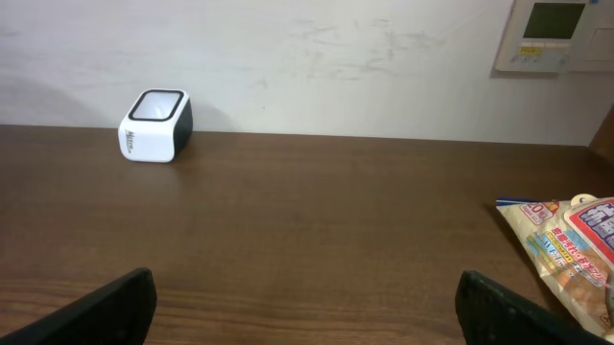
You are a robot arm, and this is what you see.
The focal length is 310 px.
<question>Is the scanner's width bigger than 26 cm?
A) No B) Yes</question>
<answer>A</answer>
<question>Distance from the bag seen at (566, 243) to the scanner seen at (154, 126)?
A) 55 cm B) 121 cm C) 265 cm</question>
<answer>A</answer>
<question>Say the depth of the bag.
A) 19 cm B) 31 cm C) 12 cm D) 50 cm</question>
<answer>B</answer>
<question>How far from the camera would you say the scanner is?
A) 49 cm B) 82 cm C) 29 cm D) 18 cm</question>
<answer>A</answer>
